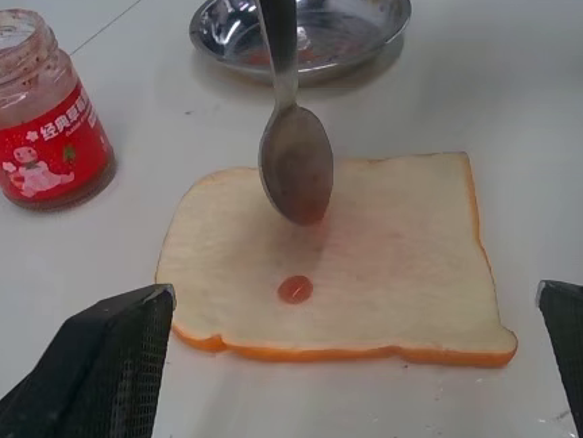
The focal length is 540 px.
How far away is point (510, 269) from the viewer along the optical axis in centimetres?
20.9

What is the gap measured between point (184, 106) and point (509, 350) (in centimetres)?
23.4

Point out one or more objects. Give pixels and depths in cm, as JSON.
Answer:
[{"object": "bread slice", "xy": [366, 271], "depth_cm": 20.7}, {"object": "steel dish", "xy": [347, 29], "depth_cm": 36.5}, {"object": "spoon", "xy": [293, 156], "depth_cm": 17.3}]

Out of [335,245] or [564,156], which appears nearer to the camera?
[335,245]

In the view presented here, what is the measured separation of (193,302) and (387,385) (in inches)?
3.13

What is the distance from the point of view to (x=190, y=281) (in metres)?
0.212

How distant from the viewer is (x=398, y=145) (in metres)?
0.274

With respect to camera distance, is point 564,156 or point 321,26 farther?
point 321,26

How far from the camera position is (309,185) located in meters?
0.184

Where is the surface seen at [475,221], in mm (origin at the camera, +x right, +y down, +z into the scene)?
(77, 1, 219)

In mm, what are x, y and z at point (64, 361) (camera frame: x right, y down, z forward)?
(-29, 18, 68)

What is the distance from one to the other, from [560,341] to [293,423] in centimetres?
10.7

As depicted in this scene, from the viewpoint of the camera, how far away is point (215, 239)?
0.226 metres

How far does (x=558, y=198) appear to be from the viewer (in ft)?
0.764

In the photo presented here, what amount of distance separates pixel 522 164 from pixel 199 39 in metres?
0.207

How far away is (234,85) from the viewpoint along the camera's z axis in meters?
0.337

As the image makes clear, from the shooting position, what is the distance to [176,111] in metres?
0.323

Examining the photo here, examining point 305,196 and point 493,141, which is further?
point 493,141
